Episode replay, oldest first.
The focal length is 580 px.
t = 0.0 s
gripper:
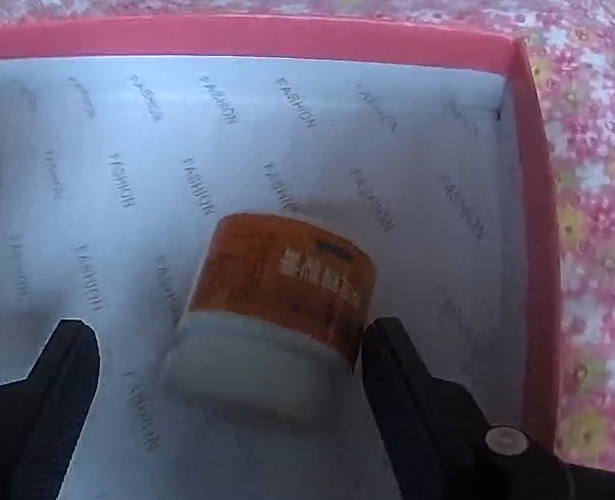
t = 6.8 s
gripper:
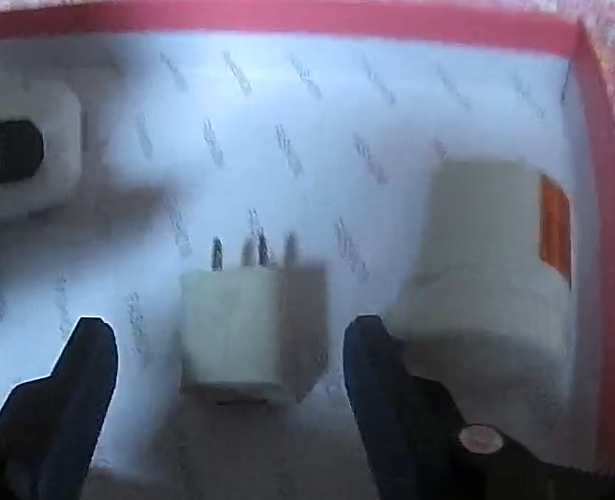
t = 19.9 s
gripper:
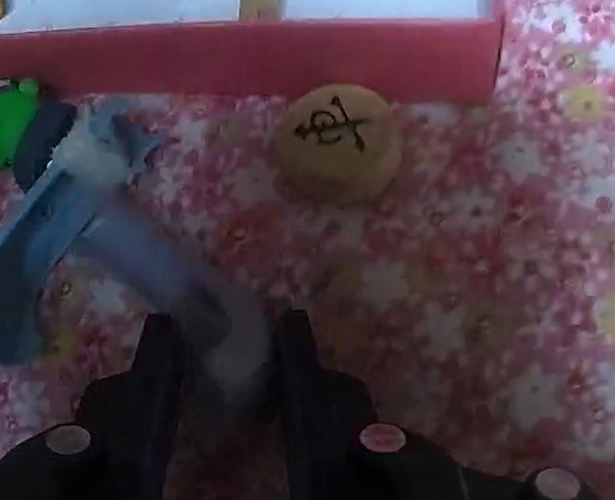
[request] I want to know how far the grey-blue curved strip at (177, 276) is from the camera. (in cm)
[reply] About 13.5cm.
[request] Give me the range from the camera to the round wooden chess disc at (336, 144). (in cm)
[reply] About 13.7cm.
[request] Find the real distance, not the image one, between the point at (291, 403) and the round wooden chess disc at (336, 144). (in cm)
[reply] About 6.9cm.
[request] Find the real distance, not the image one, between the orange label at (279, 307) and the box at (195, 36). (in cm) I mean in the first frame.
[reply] About 10.8cm.
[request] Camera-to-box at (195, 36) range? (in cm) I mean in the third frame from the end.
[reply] About 17.7cm.
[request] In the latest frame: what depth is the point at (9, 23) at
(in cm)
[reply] About 19.1cm.
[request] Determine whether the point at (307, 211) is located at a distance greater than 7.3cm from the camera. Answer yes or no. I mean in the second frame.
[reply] Yes.
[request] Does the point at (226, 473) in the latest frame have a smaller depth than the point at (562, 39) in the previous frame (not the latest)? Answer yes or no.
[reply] Yes.
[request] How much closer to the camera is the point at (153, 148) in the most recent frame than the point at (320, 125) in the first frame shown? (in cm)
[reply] 2.7cm.
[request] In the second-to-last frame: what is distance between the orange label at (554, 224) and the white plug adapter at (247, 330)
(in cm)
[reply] About 7.4cm.
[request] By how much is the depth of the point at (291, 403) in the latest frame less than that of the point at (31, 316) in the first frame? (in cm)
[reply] 7.1cm.
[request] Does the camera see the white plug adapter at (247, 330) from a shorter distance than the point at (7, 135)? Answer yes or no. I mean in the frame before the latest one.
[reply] Yes.
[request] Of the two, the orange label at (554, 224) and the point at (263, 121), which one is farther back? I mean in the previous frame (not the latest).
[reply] The point at (263, 121).
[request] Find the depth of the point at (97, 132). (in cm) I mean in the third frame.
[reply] About 14.3cm.
